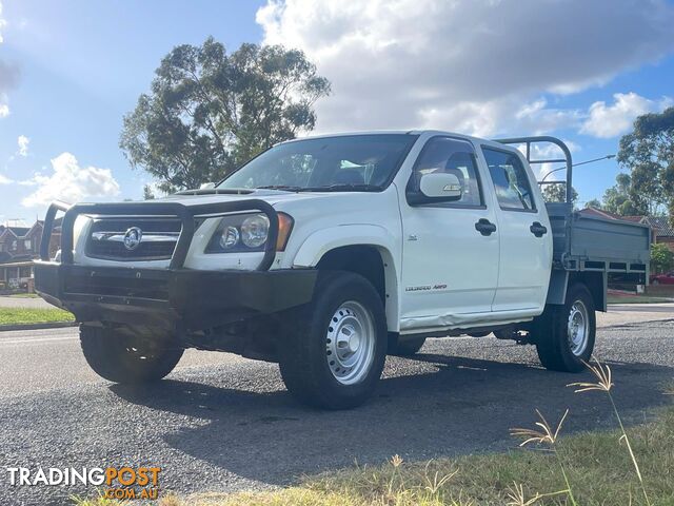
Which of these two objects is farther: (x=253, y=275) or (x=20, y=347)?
(x=20, y=347)

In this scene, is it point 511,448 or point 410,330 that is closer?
point 511,448

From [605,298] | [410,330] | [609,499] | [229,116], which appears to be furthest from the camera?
[229,116]

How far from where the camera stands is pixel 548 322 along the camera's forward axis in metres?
7.56

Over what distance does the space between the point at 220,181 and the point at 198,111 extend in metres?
33.4

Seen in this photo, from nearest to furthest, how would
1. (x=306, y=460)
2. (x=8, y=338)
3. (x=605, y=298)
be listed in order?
1. (x=306, y=460)
2. (x=605, y=298)
3. (x=8, y=338)

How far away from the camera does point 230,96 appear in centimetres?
3881

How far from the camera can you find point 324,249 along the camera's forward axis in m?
4.87

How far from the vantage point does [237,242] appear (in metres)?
4.68

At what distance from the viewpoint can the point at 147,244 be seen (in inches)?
191

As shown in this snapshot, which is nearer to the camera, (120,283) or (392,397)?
(120,283)

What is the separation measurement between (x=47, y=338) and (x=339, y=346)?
24.9 ft

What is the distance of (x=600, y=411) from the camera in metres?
5.42

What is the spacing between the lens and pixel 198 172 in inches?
1481

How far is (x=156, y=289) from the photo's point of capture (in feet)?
14.9

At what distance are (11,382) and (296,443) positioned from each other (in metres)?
3.39

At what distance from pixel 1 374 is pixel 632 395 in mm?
5461

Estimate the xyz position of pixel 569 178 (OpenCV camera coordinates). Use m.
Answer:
(2.40, -0.77, 7.95)

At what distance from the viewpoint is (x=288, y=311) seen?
16.0ft

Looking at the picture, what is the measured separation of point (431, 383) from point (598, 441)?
2.64 meters

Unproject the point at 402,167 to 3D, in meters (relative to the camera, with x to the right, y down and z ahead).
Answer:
(0.50, -0.65, 5.81)

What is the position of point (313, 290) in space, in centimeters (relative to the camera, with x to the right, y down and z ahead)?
(-15, 23, 478)

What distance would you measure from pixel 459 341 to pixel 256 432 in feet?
20.8
